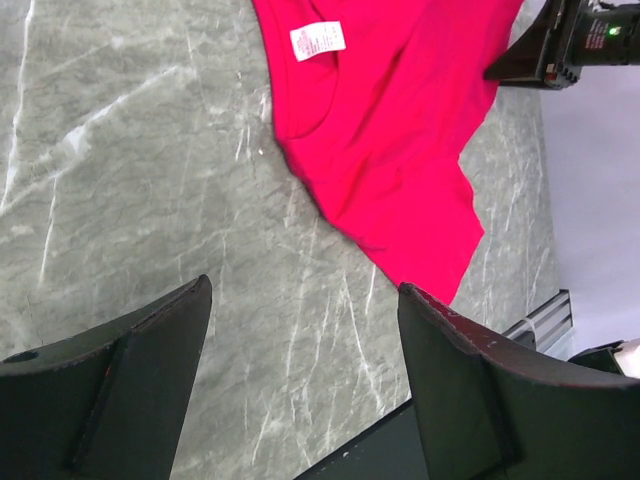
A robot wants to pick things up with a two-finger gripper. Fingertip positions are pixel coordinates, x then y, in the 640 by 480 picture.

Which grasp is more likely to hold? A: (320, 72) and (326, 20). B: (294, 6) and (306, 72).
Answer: A

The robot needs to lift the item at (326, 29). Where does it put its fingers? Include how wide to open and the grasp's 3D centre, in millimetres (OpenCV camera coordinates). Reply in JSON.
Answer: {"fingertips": [[314, 10], [325, 73]], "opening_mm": 51, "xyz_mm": [1, -165, 321]}

